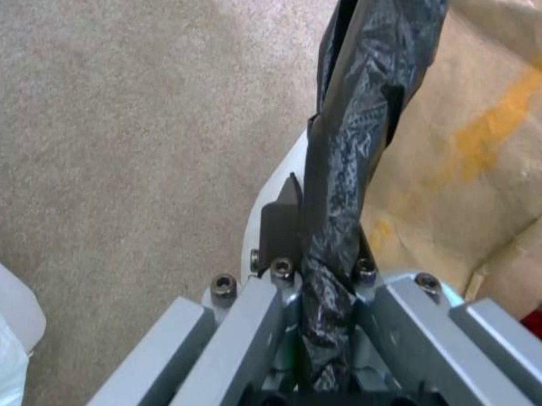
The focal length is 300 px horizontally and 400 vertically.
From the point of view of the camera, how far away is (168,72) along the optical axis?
43.7cm

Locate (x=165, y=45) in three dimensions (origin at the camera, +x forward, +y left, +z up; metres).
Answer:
(0.445, 0.160, 0.179)

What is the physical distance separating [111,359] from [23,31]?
0.324 meters

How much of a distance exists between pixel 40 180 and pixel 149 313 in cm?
17.0

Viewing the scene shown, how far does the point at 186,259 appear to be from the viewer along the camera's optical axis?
0.392 meters

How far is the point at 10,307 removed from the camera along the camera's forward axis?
0.242 meters

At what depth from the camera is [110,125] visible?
0.388 m

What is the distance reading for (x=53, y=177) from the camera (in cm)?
35.0

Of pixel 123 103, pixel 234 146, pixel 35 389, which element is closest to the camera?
pixel 35 389

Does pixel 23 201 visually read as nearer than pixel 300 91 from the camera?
Yes

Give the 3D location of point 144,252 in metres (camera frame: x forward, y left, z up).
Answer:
(0.373, 0.159, -0.047)

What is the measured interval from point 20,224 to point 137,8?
0.896 feet

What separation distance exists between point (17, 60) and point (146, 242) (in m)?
0.228

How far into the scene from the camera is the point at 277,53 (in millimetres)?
532

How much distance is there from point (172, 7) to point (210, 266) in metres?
0.312

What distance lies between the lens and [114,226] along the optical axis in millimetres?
365

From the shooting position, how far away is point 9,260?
317 millimetres

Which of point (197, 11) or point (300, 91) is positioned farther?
point (300, 91)

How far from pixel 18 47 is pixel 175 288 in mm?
294

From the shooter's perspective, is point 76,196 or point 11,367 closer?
point 11,367

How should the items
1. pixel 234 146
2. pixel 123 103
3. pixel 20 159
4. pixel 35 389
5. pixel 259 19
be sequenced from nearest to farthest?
pixel 35 389 → pixel 20 159 → pixel 123 103 → pixel 234 146 → pixel 259 19

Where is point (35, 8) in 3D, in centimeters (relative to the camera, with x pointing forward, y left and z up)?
(38.1, 30.5, 18.9)

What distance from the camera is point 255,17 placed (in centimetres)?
52.9
